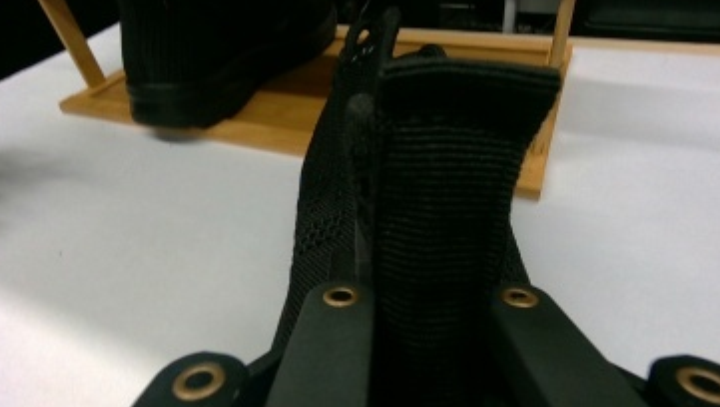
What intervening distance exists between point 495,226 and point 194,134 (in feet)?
1.13

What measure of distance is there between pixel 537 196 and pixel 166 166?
277mm

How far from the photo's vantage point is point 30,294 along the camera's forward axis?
0.26 metres

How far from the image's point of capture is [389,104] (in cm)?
7.2

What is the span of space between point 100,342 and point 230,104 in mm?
218

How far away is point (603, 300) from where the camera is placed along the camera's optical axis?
213 mm

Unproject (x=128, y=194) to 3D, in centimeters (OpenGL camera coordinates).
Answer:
(-17.3, 0.7, -32.4)

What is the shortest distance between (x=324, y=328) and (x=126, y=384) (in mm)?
190

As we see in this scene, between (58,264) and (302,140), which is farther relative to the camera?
(302,140)

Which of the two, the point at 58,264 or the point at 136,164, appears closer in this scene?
the point at 58,264

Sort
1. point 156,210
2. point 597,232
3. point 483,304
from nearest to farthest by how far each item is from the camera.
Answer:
point 483,304
point 597,232
point 156,210

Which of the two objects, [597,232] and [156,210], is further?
[156,210]

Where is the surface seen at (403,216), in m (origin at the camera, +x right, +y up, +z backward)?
(0.008, -0.002, -0.078)

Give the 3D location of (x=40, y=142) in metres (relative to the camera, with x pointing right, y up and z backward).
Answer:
(-0.295, 0.056, -0.400)

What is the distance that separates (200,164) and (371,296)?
0.30 metres

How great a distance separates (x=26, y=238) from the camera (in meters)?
0.30

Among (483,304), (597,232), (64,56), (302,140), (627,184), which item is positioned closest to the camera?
(483,304)

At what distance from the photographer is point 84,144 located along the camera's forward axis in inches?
15.30

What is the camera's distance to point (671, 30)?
1023 mm

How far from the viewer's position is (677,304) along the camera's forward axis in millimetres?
206

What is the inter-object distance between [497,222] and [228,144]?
317mm

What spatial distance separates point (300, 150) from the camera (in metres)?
0.33

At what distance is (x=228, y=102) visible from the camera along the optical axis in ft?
1.23
